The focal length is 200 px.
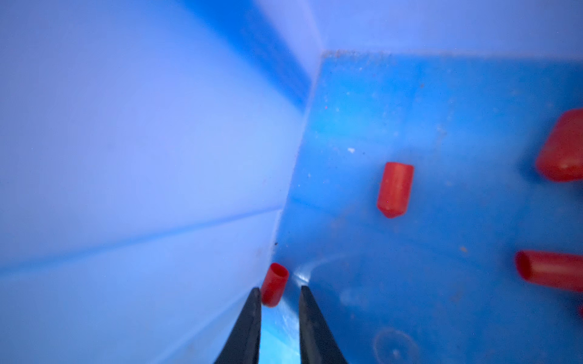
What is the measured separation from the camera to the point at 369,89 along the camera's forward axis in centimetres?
8.8

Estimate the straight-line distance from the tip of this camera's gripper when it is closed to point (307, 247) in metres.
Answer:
0.02

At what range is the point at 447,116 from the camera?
0.08m

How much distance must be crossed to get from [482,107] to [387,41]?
0.135ft

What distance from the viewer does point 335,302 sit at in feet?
0.32

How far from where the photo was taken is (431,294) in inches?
3.16

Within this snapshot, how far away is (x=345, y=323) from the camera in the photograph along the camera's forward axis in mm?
95

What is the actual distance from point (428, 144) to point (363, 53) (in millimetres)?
45

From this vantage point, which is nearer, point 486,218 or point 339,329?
point 486,218

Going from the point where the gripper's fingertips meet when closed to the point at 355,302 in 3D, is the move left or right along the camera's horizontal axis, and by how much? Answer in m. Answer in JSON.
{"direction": "right", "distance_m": 0.033}

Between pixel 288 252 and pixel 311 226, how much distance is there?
18 millimetres

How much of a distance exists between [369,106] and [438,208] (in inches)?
1.85

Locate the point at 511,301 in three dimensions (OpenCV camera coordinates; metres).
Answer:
(0.080, 0.039, 0.070)

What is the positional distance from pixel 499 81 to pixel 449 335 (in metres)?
0.09

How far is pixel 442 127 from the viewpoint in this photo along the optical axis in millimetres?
77

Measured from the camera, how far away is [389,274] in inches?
3.43

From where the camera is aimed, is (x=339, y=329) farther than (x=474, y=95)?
Yes

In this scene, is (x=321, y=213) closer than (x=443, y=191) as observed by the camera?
No

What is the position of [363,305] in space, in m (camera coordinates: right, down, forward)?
(0.037, 0.052, 0.091)

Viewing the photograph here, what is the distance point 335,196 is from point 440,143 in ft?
0.15

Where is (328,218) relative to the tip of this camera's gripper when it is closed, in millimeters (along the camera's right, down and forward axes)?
(22, -34, 3)

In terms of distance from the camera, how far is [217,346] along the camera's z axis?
3.64 inches

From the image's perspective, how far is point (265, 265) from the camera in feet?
0.36

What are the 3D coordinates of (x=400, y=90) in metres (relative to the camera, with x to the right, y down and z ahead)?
(0.048, -0.034, 0.083)
